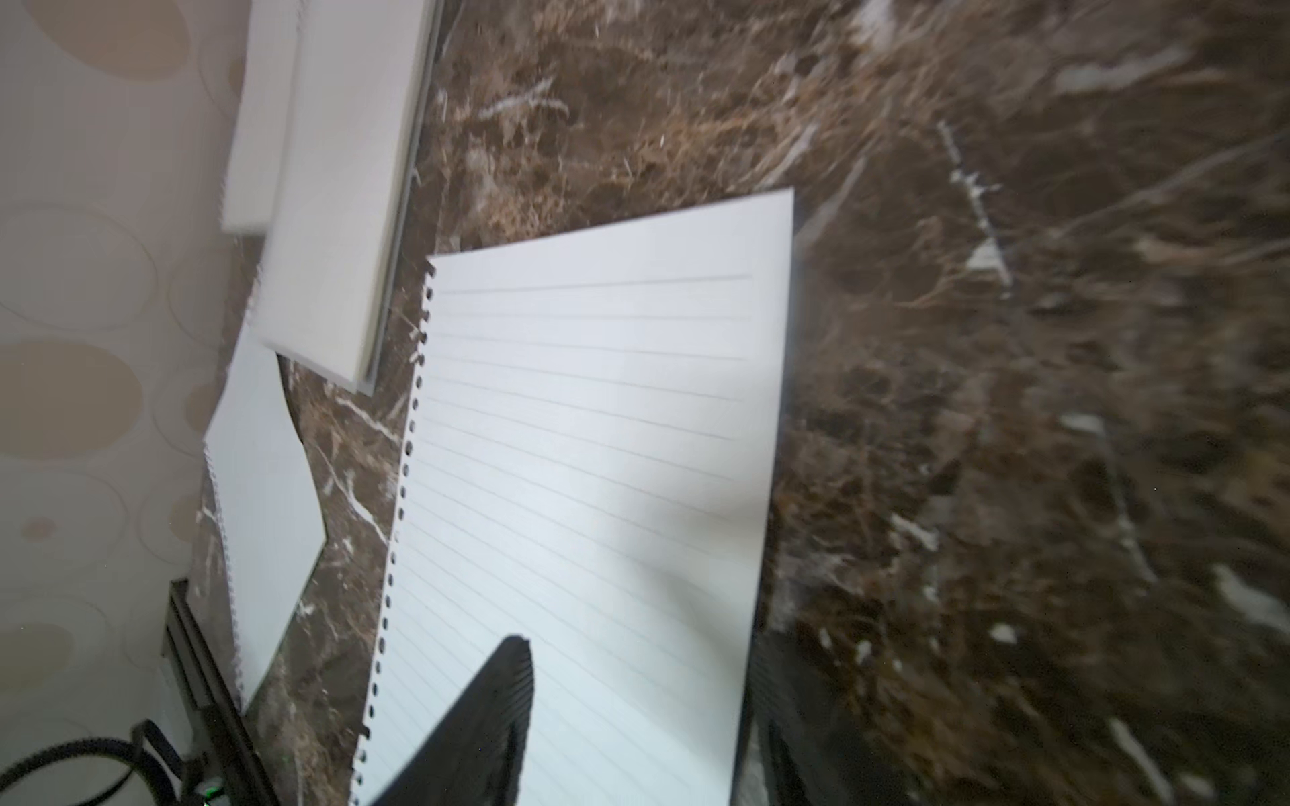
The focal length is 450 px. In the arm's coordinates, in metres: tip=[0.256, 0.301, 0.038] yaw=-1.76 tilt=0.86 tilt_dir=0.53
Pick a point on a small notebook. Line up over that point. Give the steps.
Small notebook: at (593, 410)
Spot straight below the gripper: (699, 628)
Gap right in the image ≈ -0.036 m
Gap up in the image ≈ 0.053 m
Image right, in the arm's axes = (cos(yaw), sin(yaw)) = (cos(-1.76), sin(-1.76)) = (-0.188, -0.982)
Image up, in the arm's axes = (-sin(yaw), cos(yaw)) = (0.982, -0.188)
Move = gap right × image right + gap up × image up = -0.036 × (-0.188, -0.982) + 0.053 × (0.982, -0.188) = (0.059, 0.025) m
Target = tip + move = (0.256, 0.301) + (0.059, 0.025) = (0.315, 0.326) m
Length of the move = √(0.059² + 0.025²) = 0.064 m
Lined up to begin with (within 0.02 m)? 0.064 ≥ 0.02, so no
